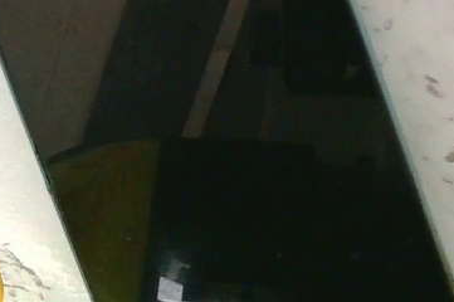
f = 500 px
How far away is the dark phone at column 242, row 120 from the hand's fingertips? (Unit: inches) Use a full sentence. From the fingertips, the distance to the dark phone at column 242, row 120 comes to 1.2 inches.
